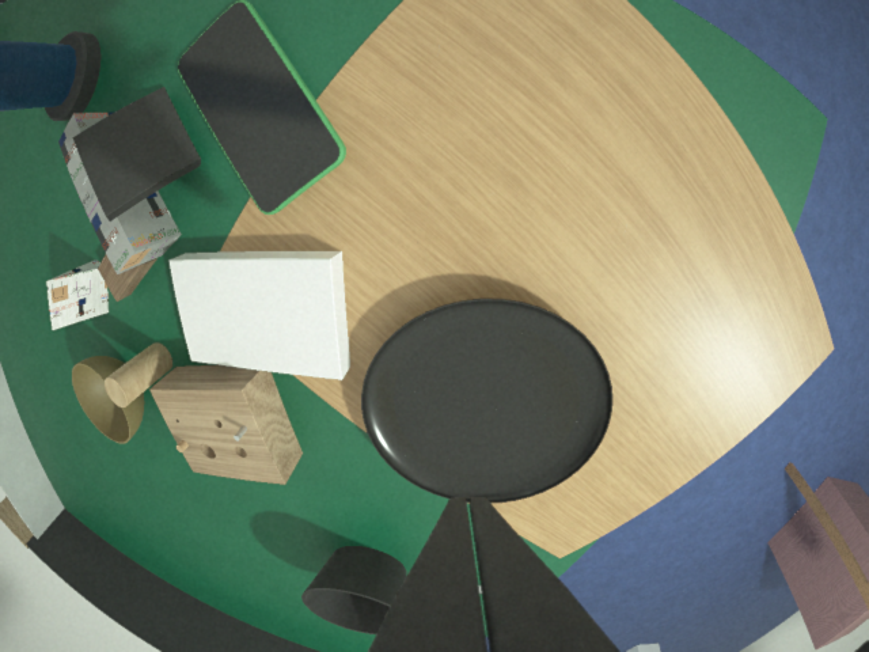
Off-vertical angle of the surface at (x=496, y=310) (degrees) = 66
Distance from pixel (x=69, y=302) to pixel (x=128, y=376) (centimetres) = 10.8
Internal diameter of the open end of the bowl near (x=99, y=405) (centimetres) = 9.6
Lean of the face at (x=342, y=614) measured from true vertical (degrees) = 14
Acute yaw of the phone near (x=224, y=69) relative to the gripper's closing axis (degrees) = 59
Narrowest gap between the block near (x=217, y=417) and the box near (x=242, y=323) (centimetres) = 0.6
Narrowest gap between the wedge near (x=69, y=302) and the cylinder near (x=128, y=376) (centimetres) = 7.0
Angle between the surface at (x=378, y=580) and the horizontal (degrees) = 76
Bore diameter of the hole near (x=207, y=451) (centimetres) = 1.8
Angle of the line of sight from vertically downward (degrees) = 25
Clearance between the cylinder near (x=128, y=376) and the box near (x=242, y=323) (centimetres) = 5.1
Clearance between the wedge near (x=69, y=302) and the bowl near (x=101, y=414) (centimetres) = 4.1
